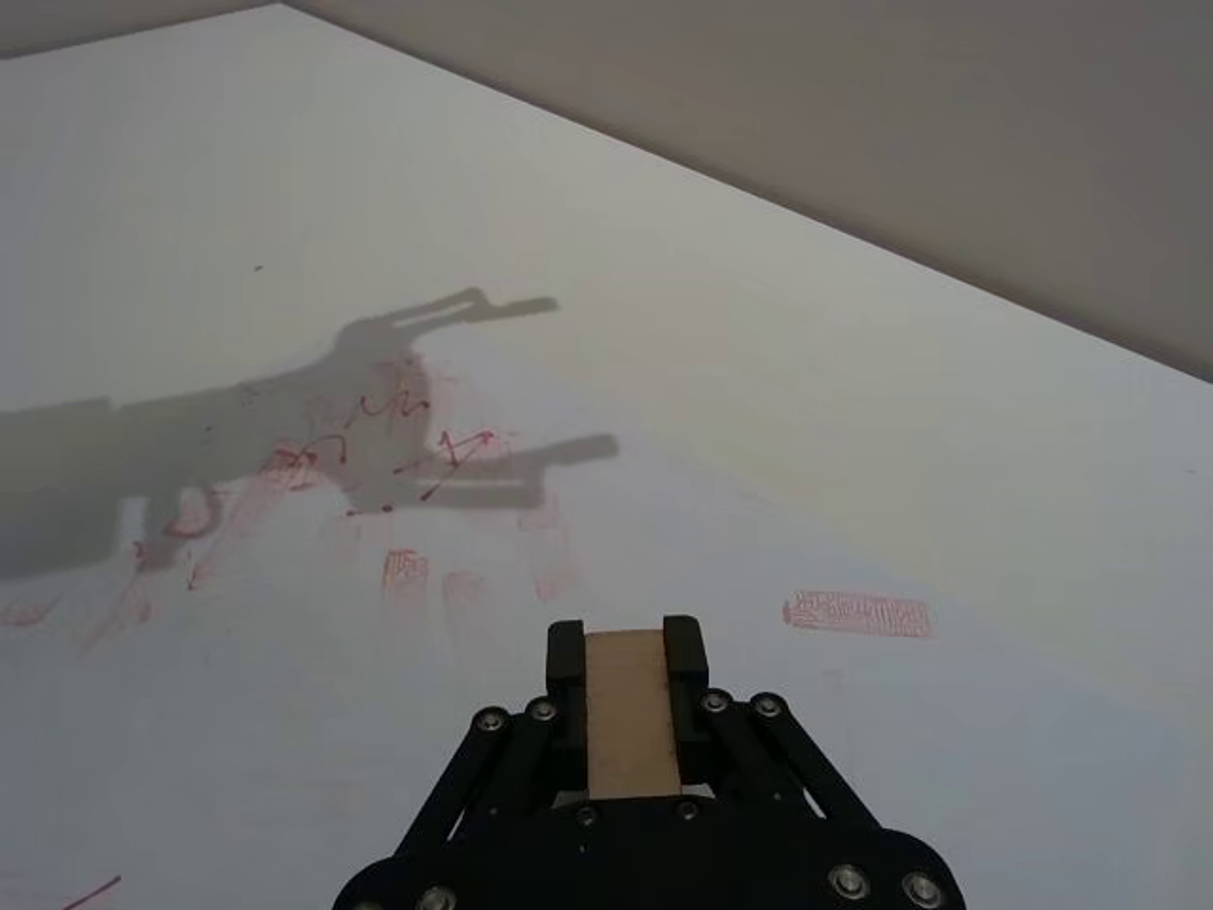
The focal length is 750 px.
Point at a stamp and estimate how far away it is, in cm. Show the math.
Pixel: (630, 717)
Opposite edges: (588, 715), (669, 711)
Apparent size = sqrt((669 - 588)^2 + (715 - 711)^2) = 81 px
True size: about 1.6 cm
Depth = focal length * true size / apparent size = 750 * 1.6 / 81 = 14.8 cm
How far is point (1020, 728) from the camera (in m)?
0.177
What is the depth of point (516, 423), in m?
0.249
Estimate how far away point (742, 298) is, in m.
0.281
